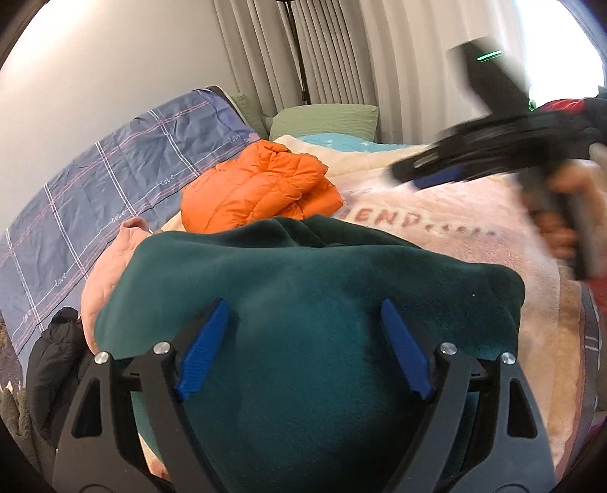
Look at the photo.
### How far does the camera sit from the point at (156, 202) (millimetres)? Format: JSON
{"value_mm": 764}

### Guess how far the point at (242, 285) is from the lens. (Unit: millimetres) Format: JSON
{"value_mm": 123}

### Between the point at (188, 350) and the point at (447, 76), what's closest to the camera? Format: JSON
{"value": "point at (188, 350)"}

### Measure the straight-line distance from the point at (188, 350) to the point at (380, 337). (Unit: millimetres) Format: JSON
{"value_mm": 84}

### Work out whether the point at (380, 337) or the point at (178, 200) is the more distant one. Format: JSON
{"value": "point at (178, 200)"}

